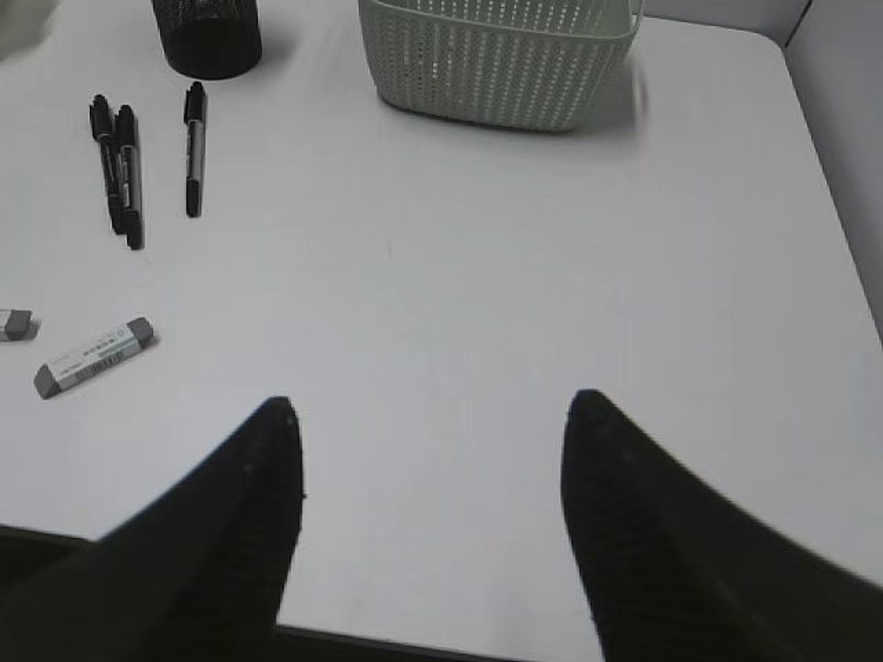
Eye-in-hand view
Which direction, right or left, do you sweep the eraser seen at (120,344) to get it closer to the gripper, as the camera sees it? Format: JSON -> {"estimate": "right"}
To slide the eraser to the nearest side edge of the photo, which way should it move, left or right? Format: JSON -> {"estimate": "left"}
